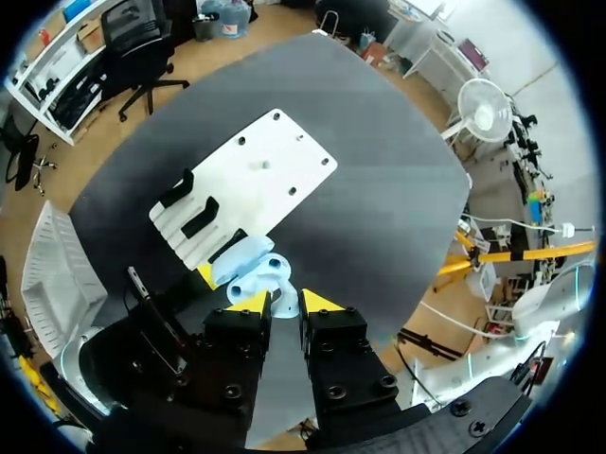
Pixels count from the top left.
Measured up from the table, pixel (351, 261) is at 0 millimetres.
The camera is 307 millimetres above the table.
